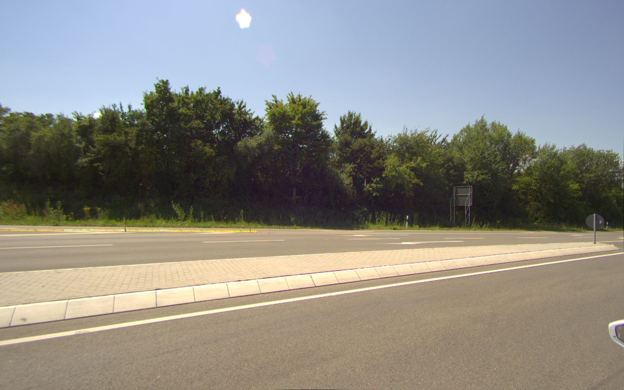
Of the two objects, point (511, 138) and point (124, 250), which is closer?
point (124, 250)

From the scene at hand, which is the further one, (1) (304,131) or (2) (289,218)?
(1) (304,131)

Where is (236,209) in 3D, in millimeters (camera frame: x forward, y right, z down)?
(25826, -6255, 975)

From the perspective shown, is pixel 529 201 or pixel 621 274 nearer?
pixel 621 274

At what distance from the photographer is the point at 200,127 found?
85.1 ft

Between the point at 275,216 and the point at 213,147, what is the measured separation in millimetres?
10293

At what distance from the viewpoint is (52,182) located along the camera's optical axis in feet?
81.7

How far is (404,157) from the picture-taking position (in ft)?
106

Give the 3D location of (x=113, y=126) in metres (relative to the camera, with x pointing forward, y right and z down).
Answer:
(25.30, -15.88, -5.37)

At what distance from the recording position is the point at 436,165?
1393 inches

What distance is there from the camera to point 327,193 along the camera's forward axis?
29728 millimetres

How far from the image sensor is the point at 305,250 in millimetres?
8221

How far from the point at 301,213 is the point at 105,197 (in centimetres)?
1515

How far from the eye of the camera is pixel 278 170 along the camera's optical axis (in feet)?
109

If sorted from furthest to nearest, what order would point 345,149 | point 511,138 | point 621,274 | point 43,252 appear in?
point 511,138, point 345,149, point 43,252, point 621,274

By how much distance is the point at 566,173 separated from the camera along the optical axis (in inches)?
1614

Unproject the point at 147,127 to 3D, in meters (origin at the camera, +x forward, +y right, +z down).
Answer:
(25.17, -13.14, -5.25)

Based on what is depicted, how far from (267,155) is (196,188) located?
6.62 m

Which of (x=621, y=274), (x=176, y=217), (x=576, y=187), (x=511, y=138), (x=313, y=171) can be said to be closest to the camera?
(x=621, y=274)

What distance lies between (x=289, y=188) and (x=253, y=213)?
5515 millimetres

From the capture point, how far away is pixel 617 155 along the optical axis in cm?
4643

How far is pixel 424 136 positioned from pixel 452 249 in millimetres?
26591

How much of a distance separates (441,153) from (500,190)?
11.8m
